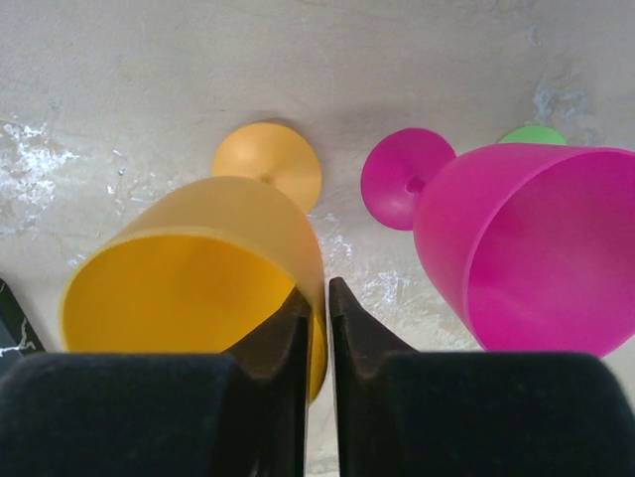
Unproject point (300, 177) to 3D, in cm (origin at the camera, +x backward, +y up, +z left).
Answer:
(-27.0, 4.6, 1.7)

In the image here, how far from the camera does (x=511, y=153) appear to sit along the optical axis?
14.3 cm

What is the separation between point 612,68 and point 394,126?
0.166 m

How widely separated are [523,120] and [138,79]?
0.869 ft

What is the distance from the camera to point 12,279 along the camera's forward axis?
0.271 meters

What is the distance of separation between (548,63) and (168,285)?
0.287 m

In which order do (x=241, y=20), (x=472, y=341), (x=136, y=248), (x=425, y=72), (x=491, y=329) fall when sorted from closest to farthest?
(x=136, y=248)
(x=491, y=329)
(x=241, y=20)
(x=425, y=72)
(x=472, y=341)

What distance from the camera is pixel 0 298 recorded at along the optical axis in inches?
10.34

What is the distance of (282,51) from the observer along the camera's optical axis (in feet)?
0.806

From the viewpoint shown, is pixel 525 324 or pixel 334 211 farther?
pixel 334 211

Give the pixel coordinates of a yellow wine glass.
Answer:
(198, 258)

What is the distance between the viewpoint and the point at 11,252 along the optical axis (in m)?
0.265

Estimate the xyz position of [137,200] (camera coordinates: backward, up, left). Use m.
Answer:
(-0.265, 0.030, 0.128)

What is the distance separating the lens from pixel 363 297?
314 millimetres

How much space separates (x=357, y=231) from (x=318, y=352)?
0.575 feet

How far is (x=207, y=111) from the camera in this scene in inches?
9.93

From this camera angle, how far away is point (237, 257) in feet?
0.560

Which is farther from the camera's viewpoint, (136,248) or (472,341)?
(472,341)
